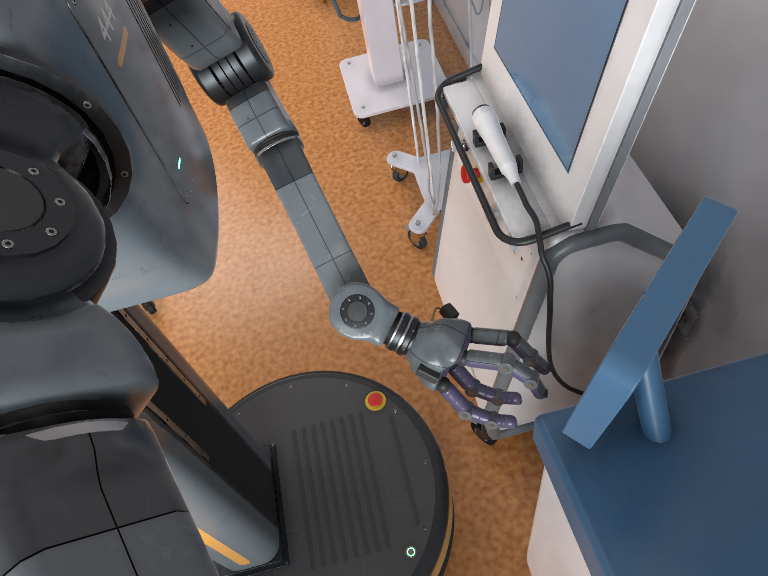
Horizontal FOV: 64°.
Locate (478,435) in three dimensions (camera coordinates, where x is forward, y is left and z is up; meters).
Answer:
(1.533, -0.238, -0.371)

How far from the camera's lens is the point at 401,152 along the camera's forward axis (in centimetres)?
204.6

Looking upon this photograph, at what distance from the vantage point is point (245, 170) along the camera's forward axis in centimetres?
228.6

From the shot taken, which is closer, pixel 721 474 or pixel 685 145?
pixel 721 474

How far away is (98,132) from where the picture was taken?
34.4cm

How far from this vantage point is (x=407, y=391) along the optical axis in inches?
65.69

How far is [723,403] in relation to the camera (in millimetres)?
720

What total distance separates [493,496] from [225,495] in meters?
0.743

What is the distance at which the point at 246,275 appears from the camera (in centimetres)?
199.0

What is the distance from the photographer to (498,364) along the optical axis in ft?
2.639

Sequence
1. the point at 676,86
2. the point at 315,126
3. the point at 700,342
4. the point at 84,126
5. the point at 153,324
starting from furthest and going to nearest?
1. the point at 315,126
2. the point at 700,342
3. the point at 676,86
4. the point at 153,324
5. the point at 84,126

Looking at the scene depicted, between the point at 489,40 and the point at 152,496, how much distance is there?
988mm

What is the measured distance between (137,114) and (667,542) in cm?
62.8

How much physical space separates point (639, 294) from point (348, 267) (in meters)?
0.509

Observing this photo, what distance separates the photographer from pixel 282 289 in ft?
6.349

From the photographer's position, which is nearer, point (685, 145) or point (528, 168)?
point (528, 168)

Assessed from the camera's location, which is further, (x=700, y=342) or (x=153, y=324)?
(x=700, y=342)

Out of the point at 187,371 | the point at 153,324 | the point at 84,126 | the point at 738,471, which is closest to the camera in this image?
the point at 84,126

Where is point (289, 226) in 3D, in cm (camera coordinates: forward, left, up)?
(208.8, 32.4, 21.1)

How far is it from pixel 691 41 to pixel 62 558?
1101 mm

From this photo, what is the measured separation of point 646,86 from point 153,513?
2.188 ft

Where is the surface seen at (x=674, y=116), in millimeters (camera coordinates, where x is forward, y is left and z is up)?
(1090, -520, 307)

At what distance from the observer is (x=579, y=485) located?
681 millimetres
